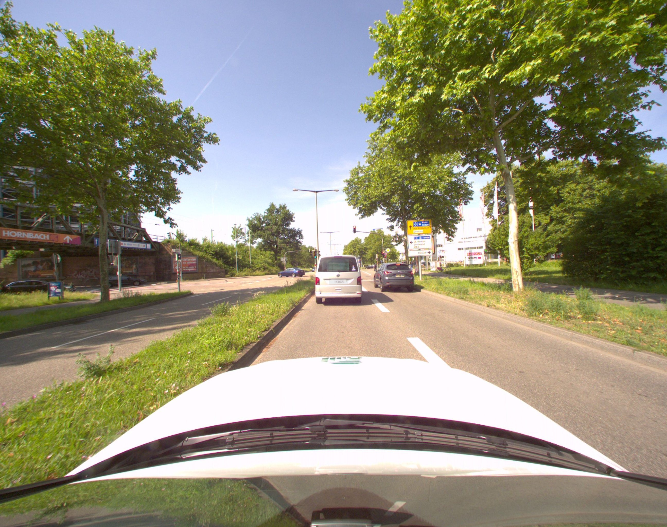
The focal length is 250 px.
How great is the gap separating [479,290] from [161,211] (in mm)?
20396

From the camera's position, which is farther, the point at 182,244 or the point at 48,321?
the point at 182,244

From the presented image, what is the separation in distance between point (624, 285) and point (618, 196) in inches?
184

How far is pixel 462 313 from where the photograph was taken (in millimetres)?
7545

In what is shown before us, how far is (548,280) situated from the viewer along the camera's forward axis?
1525cm

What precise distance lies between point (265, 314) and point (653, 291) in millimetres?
14967

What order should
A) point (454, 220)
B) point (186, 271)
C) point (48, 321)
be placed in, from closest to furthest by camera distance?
point (48, 321) → point (454, 220) → point (186, 271)

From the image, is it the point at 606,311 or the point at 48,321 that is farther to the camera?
the point at 48,321

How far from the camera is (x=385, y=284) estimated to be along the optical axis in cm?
1377

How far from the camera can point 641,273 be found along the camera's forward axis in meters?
11.2

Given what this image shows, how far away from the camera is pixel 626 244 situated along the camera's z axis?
1104 cm

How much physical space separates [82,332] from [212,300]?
612cm

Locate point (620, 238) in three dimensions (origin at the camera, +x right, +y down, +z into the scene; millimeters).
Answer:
(12345, -1010, 10908)

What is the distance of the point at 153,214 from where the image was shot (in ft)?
52.1

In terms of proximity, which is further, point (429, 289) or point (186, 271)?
point (186, 271)

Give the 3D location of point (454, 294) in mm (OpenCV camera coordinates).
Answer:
(4955, 1371, 10669)

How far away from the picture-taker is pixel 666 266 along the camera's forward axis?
10.5 meters

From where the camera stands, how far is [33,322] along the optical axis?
26.8 ft

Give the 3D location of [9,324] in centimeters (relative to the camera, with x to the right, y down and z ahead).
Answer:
(-1028, 192, 779)

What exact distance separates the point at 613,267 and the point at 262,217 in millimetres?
74559

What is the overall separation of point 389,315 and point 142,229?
45335 millimetres

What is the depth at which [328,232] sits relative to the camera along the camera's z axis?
213 ft

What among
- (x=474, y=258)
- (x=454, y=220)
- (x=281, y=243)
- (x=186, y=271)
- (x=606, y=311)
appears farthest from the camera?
(x=281, y=243)
